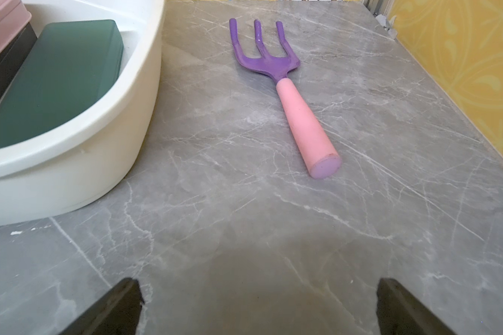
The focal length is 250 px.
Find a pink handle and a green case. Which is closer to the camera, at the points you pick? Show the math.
Pink handle: at (320, 156), depth ≈ 19.1 cm
Green case: at (68, 73), depth ≈ 21.7 cm
Compare the depths: 19.1 < 21.7
Answer: pink handle
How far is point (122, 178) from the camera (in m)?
0.19
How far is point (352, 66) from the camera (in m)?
0.31
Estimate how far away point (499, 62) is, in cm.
28.9
